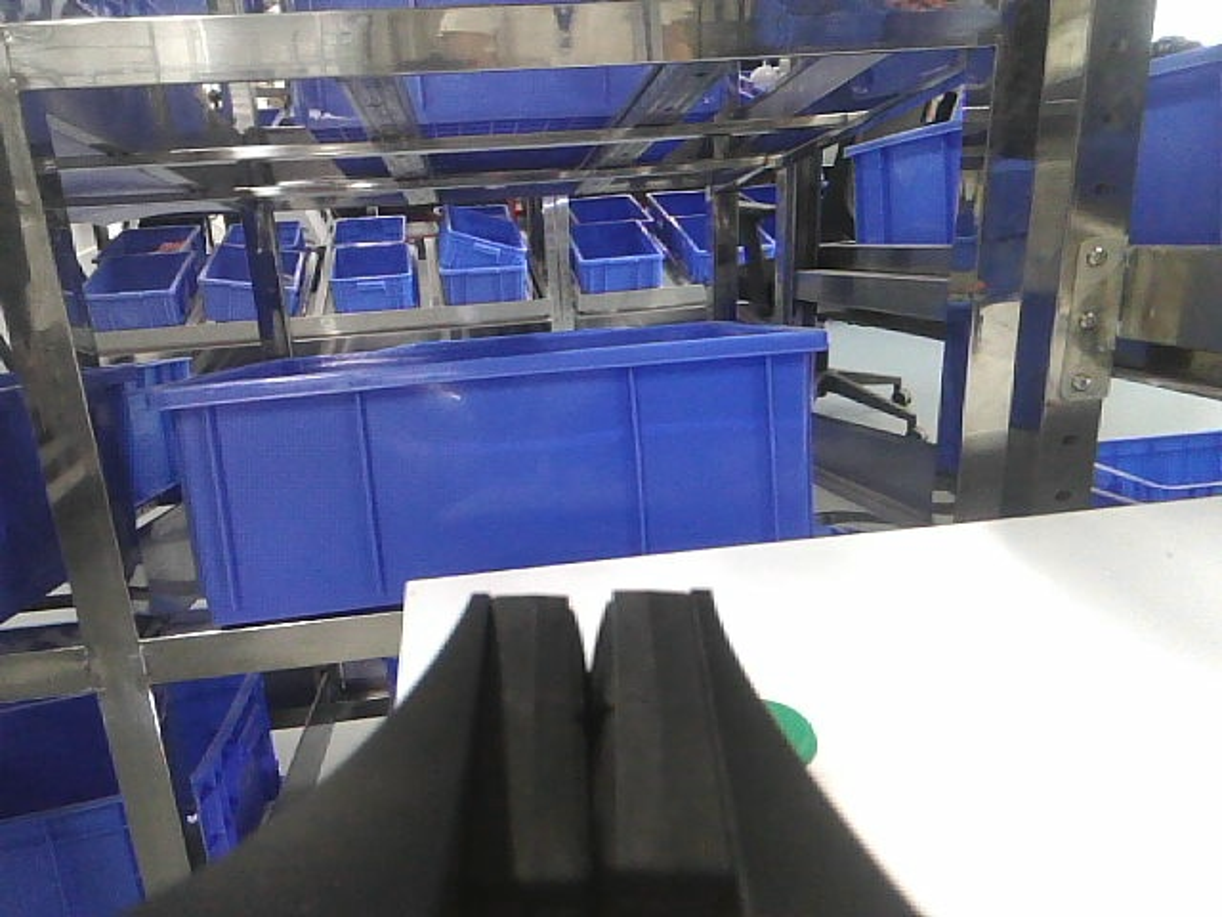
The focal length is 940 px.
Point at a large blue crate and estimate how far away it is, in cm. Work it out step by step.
Pixel: (499, 461)
Edge pixels: (187, 503), (811, 427)
Apparent size = √((811 - 187)² + (503 - 427)²) = 629 px
True size ≈ 44.0 cm
Distance from the camera = focal length × true size / apparent size = 940 × 44.0 / 629 = 65.8 cm
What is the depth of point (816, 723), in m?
0.44
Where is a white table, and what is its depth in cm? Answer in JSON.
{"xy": [993, 669], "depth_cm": 47.8}
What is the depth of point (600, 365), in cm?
64.9
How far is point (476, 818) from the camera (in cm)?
7.8
